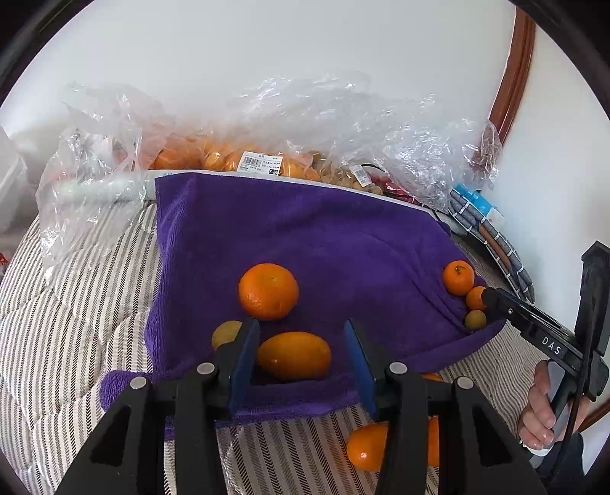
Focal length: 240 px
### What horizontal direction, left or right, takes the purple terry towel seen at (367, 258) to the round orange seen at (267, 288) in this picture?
left

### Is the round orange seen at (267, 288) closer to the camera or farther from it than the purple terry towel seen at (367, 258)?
closer

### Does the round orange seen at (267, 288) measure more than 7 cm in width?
nope

